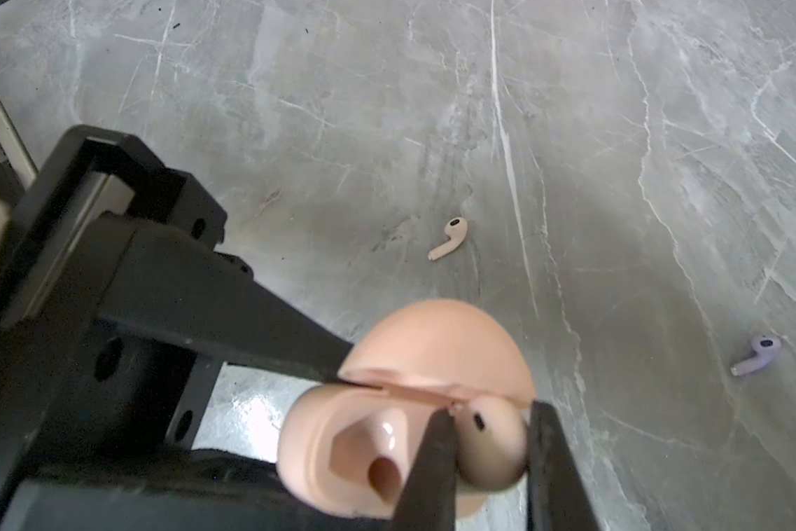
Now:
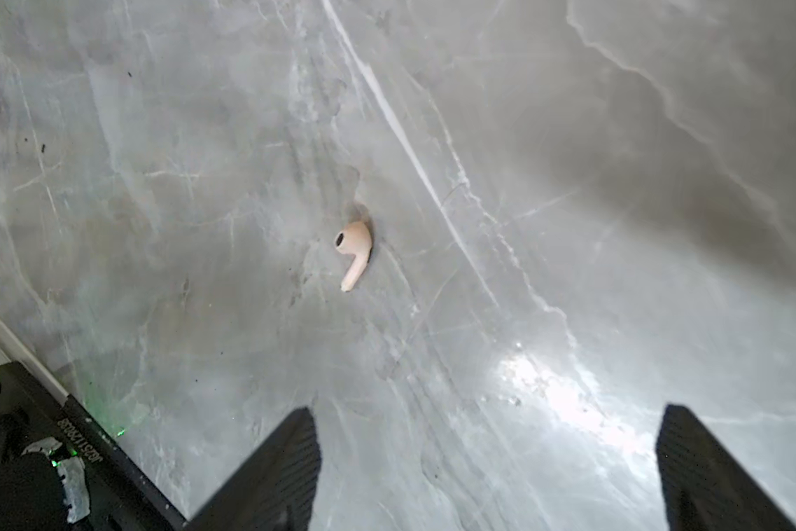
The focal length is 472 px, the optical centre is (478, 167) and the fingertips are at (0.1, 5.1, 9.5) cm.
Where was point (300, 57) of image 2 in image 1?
[460, 103]
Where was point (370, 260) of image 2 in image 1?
[458, 248]
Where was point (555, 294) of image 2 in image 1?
[578, 324]
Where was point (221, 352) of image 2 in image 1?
[282, 257]
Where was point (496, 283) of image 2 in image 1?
[541, 301]
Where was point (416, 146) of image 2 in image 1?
[520, 196]
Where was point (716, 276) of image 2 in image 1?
[673, 351]
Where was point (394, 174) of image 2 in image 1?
[497, 204]
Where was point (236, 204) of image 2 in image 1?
[358, 162]
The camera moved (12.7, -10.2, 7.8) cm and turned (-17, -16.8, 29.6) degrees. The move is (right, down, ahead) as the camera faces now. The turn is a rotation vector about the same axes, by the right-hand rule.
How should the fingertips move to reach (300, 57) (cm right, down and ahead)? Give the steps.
Match in image 1: (460, 103)
Lens distortion: small
With the camera's turn undone = (460, 103) rotated by (17, 16.8, -29.6) degrees = (528, -65)
Disparity in x = 528 - 300 = 228 px
Pixels from centre = 528 - 478 = 50 px
Depth = (focal length · move right - pixels from centre · move ahead) / disparity = (472 · 12.7 - 50 · 7.8) / 228 = (5994.4 - 390) / 228 = 5604.4 / 228 = 24.6 cm
Right of the camera ≈ -9.3 cm
Down from the camera ≈ -5.3 cm
From the fingertips = (right, down, depth) - fingertips = (-9.3, -5.3, 24.6) - (0.1, 5.1, 9.5) = (-9.4, -10.4, 15.1) cm
If I closed now, would that point be between the fingertips? no
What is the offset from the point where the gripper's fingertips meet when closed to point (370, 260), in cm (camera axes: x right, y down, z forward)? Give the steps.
Match in image 1: (458, 248)
Lens distortion: small
With the camera's turn undone = (458, 248) rotated by (17, 16.8, -29.6) degrees = (601, 75)
Disparity in x = 601 - 370 = 231 px
Pixels from centre = 601 - 478 = 123 px
Depth = (focal length · move right - pixels from centre · move ahead) / disparity = (472 · 12.7 - 123 · 7.8) / 231 = (5994.4 - 959.4) / 231 = 5035 / 231 = 21.8 cm
Right of the camera ≈ -5.0 cm
Down from the camera ≈ 4.0 cm
From the fingertips = (right, down, depth) - fingertips = (-5.0, 4.0, 21.8) - (0.1, 5.1, 9.5) = (-5.1, -1.1, 12.3) cm
If I closed now, would that point be between the fingertips? no
